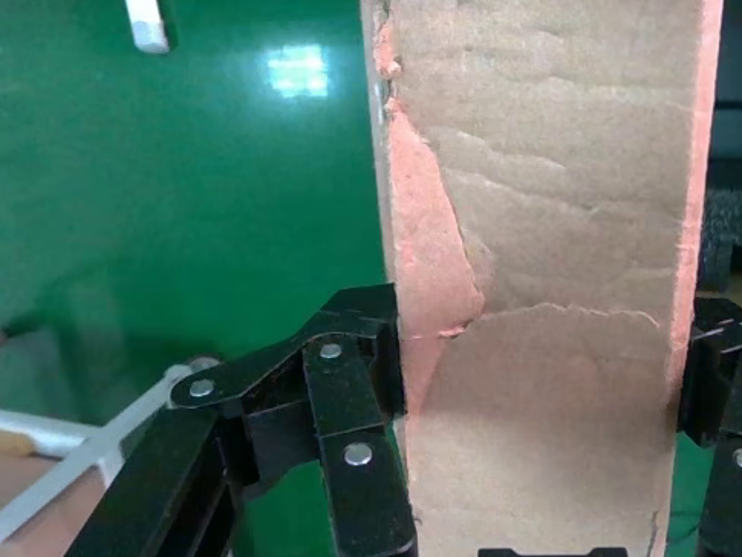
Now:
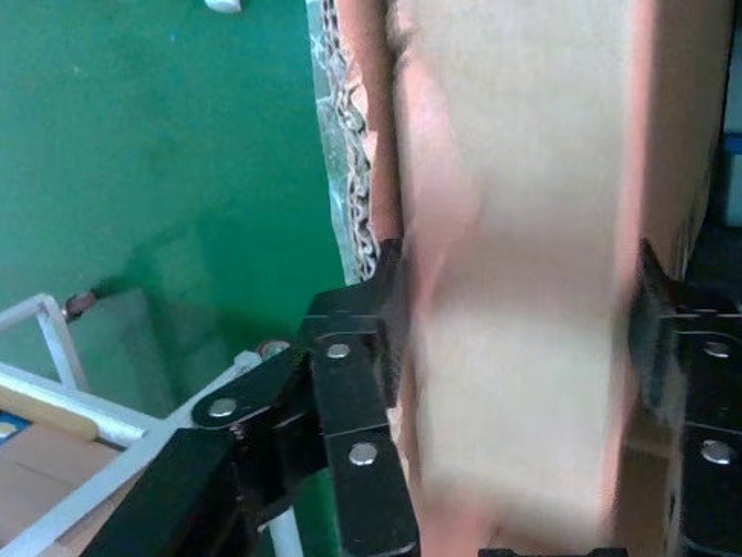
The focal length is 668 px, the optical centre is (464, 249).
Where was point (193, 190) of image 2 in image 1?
[115, 219]
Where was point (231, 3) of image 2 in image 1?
[161, 44]
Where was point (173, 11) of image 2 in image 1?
[99, 52]
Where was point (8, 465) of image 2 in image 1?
out of view
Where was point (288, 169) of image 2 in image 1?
[212, 192]
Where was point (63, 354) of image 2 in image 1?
out of view
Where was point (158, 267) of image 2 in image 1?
[70, 303]
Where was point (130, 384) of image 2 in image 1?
hidden
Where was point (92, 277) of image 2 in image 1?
[1, 316]
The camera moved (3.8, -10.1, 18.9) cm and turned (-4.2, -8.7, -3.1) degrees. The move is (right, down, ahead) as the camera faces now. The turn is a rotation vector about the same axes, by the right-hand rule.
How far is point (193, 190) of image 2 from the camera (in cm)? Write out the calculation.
In image 1: (115, 219)
Lens distortion: small
With the camera's turn undone = (115, 219) rotated by (4.2, 8.7, 3.1) degrees = (237, 158)
Shift in x = 237 - 193 = 44 px
Pixels from centre = 237 - 464 = -227 px
Depth = (focal length * move right - pixels from centre * move ahead) / shift = (668 * 3.8 - (-227) * 18.9) / 44 = (2538.4 - (-4290.3)) / 44 = 6828.7 / 44 = 155.2 cm
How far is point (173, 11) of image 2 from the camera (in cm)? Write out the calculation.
In image 1: (99, 52)
Lens distortion: small
With the camera's turn undone = (99, 52) rotated by (4.2, 8.7, 3.1) degrees = (226, -4)
Shift in x = 226 - 173 = 53 px
Pixels from centre = 226 - 464 = -238 px
Depth = (focal length * move right - pixels from centre * move ahead) / shift = (668 * 3.8 - (-238) * 18.9) / 53 = (2538.4 - (-4498.2)) / 53 = 7036.6 / 53 = 132.8 cm
